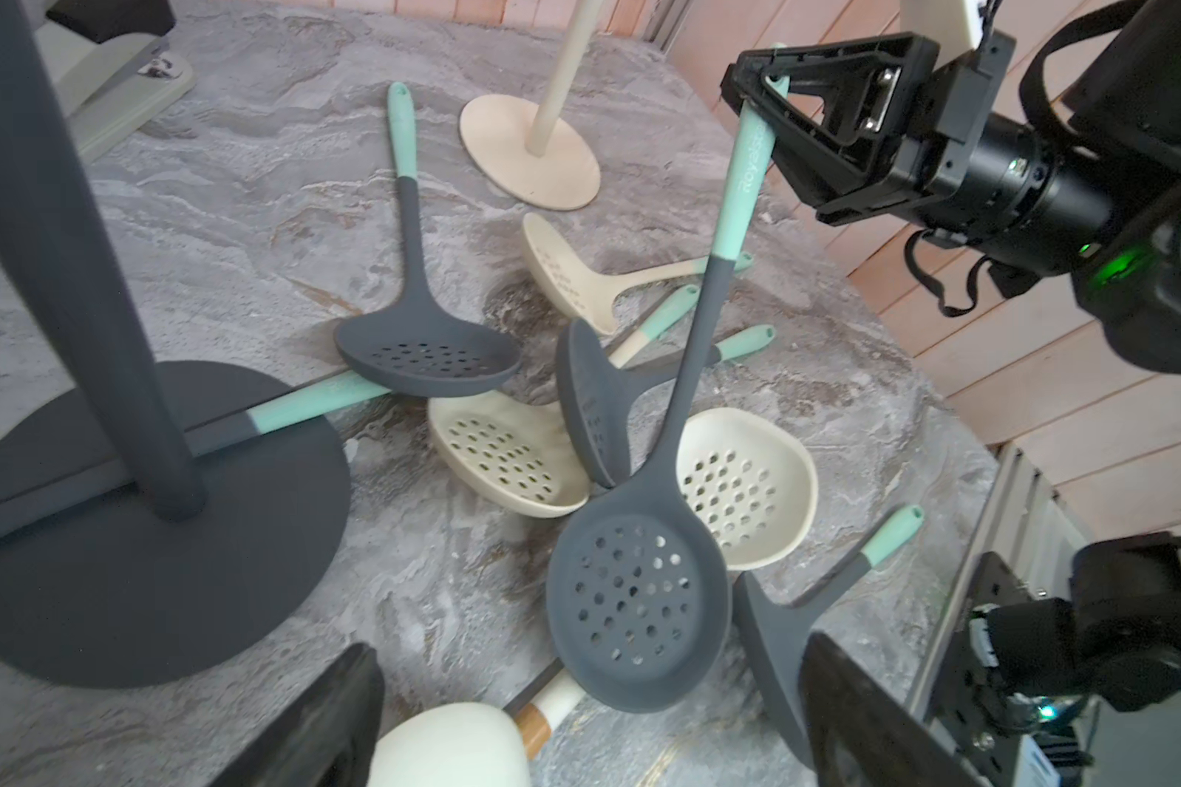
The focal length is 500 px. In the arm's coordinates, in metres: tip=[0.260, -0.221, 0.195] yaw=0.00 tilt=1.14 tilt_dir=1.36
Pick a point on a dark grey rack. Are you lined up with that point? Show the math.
Dark grey rack: pixel (88, 269)
Where the gripper would land if it went straight down: (445, 712)
Gap right in the picture ≈ -0.115 m
Gap up in the picture ≈ 0.068 m
Picture right, in the arm's axes = (cos(yaw), sin(yaw)) = (cos(0.00), sin(0.00)) = (1.000, 0.000)
Picture up, in the arm's axes = (-sin(yaw), cos(yaw)) = (0.000, 1.000)
Move = gap right × picture right + gap up × picture up = -0.115 × (1.000, 0.000) + 0.068 × (0.000, 1.000) = (-0.115, 0.068) m
Goal = tip + move = (0.260, -0.221) + (-0.115, 0.068) = (0.145, -0.153) m
Length of the move = √((-0.115)² + 0.068²) = 0.134 m
Lined up (within 0.02 m)? 0.134 ≥ 0.02, so no
